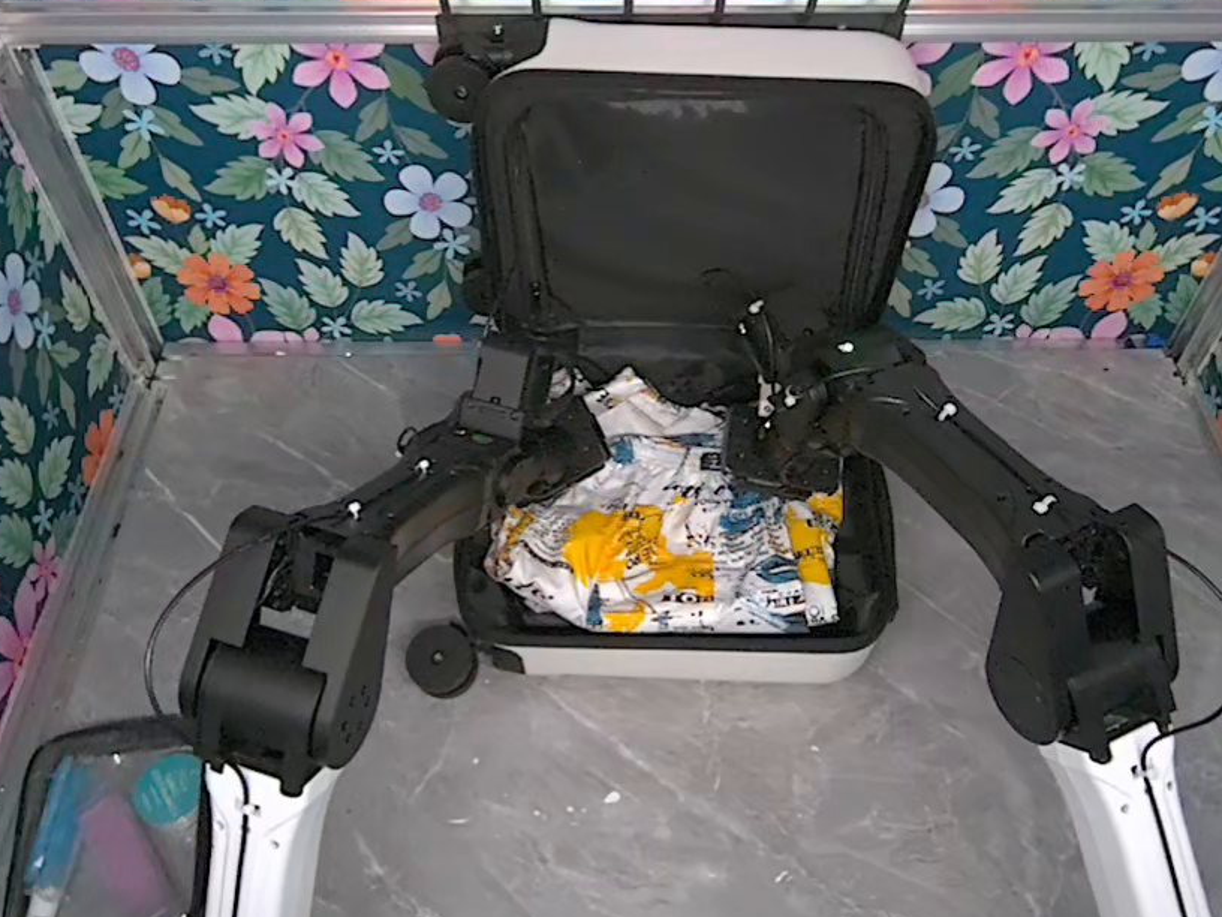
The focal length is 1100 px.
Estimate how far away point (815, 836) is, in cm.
88.9
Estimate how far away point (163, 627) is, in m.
1.011
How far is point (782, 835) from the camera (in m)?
0.883
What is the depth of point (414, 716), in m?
0.951
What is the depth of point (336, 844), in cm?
88.5
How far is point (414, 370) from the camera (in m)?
1.234
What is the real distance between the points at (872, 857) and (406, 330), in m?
0.732
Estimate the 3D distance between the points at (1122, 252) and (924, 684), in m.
0.530
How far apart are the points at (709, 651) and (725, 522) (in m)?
0.120
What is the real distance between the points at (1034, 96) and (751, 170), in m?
0.321
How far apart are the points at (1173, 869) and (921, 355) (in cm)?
35.1
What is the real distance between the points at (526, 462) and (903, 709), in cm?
40.6
